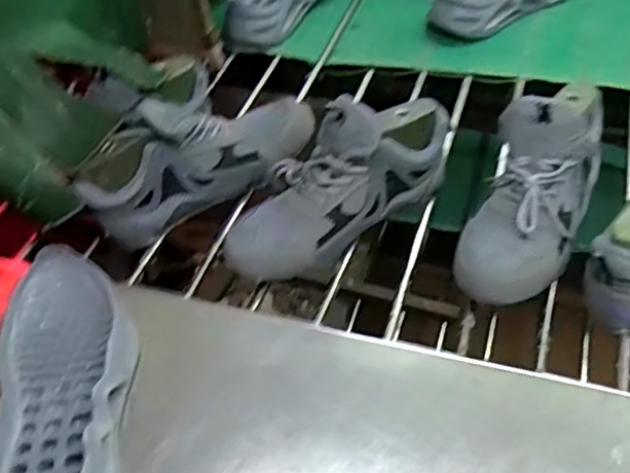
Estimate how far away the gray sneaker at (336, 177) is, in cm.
63.0
